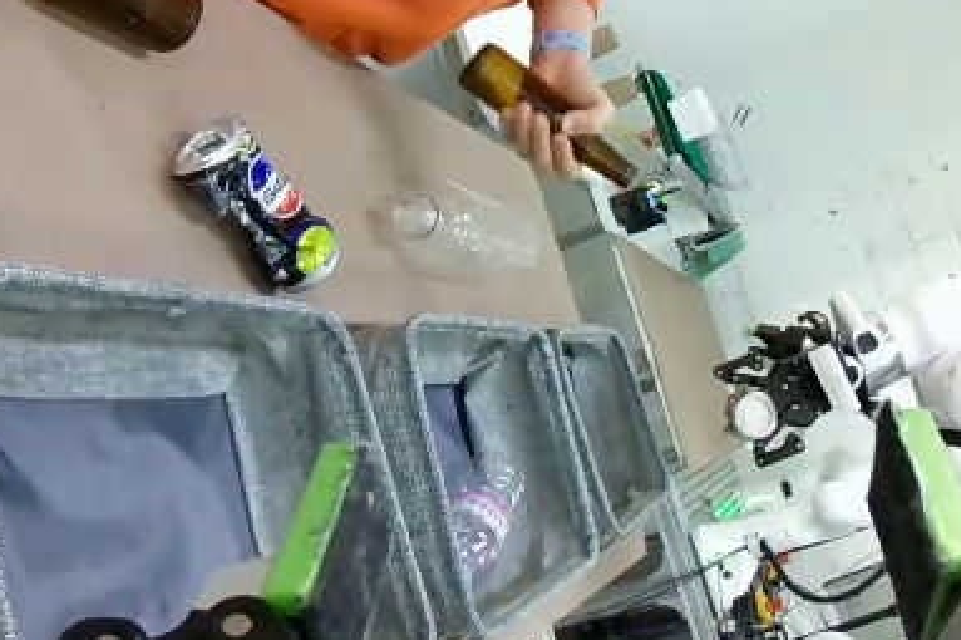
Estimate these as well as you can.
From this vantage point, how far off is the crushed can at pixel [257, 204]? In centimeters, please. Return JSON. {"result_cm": 59.8}
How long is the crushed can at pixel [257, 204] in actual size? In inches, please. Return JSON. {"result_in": 5.2}
